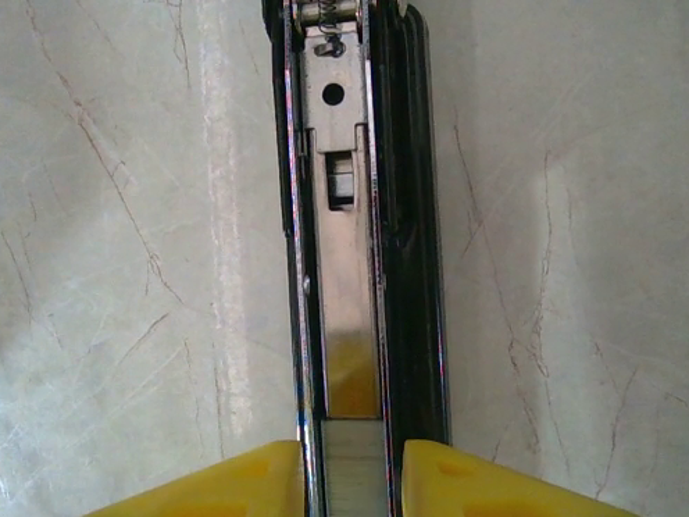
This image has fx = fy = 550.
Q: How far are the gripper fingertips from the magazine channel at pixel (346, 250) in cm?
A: 3.9
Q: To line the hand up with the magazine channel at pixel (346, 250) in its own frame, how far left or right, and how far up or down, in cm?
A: left 0.1; up 3.0
